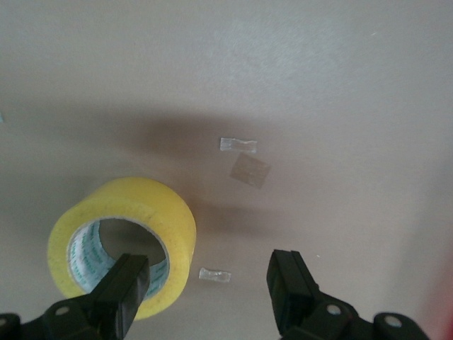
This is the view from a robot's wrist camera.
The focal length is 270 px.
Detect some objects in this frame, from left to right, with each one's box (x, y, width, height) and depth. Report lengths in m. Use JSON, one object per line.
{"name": "yellow tape roll", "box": [47, 177, 149, 142], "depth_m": 0.218}
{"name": "clear tape piece", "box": [199, 268, 32, 15], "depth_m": 0.269}
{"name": "clear tape piece", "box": [219, 137, 38, 17], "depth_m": 0.233}
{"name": "clear tape piece", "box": [230, 153, 41, 35], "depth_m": 0.239}

